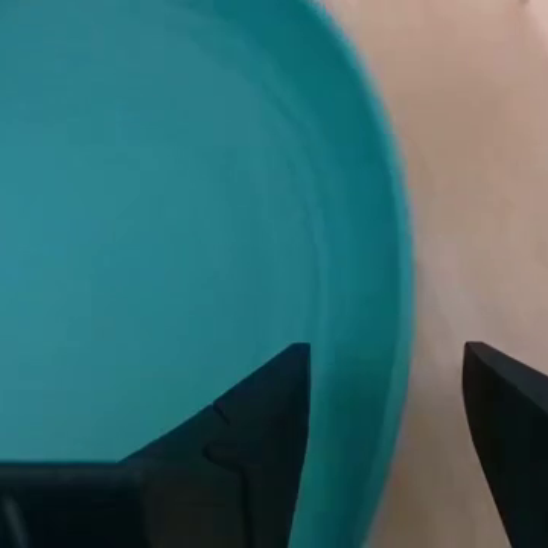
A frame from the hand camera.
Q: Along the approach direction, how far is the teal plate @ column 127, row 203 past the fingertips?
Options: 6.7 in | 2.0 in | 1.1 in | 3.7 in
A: 2.0 in
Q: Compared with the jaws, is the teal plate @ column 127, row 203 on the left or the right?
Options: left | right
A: left
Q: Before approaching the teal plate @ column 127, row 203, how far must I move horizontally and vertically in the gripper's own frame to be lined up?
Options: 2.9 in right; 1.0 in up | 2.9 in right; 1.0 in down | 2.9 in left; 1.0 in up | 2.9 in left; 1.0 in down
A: 2.9 in left; 1.0 in up
